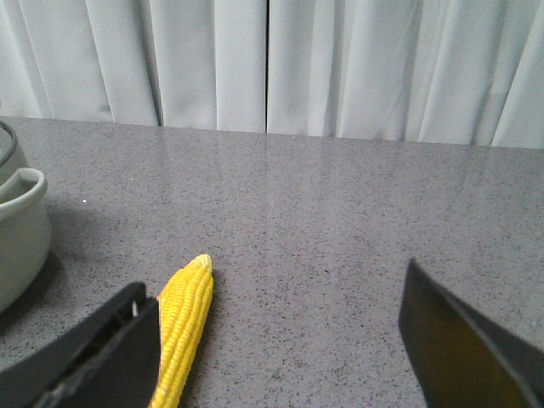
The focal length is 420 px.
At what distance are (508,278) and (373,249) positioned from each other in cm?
13.6

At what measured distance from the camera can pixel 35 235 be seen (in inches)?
15.11

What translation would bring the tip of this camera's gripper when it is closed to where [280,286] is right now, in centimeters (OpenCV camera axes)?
(0.9, 6.0, 30.1)

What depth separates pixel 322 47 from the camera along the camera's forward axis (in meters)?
0.665

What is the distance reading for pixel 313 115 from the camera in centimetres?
72.4

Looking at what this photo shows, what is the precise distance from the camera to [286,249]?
0.468 m

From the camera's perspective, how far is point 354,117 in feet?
2.349

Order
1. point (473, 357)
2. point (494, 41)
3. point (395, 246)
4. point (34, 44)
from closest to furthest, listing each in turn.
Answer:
1. point (473, 357)
2. point (395, 246)
3. point (494, 41)
4. point (34, 44)

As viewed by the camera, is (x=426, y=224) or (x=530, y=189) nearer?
(x=426, y=224)

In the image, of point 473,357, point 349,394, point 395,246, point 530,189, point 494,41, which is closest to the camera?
point 473,357

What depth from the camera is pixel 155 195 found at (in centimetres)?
56.3

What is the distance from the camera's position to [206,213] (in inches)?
20.68

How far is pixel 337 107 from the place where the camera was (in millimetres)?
724

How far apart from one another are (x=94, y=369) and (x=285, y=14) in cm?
64.1

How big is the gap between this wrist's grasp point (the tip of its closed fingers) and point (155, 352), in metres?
0.036

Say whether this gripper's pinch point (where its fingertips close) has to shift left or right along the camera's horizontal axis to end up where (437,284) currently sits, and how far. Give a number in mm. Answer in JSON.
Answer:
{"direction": "right", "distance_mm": 38}

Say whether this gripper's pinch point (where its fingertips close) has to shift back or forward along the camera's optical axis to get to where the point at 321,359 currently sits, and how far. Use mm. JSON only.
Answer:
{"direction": "forward", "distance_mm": 229}

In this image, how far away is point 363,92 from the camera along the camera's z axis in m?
0.691

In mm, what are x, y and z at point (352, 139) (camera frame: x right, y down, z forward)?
(145, -95, 731)

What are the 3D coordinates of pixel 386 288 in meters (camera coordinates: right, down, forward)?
(0.116, 0.094, 0.417)

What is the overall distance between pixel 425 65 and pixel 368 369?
505 mm

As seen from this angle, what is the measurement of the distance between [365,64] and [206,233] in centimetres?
38.1

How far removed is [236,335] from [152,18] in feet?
1.745

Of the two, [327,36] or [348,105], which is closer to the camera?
[327,36]

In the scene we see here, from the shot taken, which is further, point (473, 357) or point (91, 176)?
point (91, 176)

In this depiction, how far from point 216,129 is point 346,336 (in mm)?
488

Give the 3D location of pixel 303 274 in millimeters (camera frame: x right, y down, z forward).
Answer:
(36, 83, 433)
